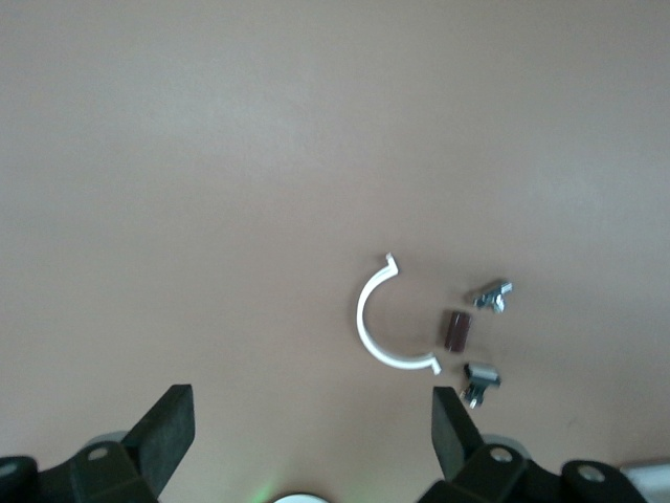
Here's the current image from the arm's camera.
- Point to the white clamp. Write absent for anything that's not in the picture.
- <362, 315>
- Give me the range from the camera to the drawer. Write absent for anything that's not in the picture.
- absent
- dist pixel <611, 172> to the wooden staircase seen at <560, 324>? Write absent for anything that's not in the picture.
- absent
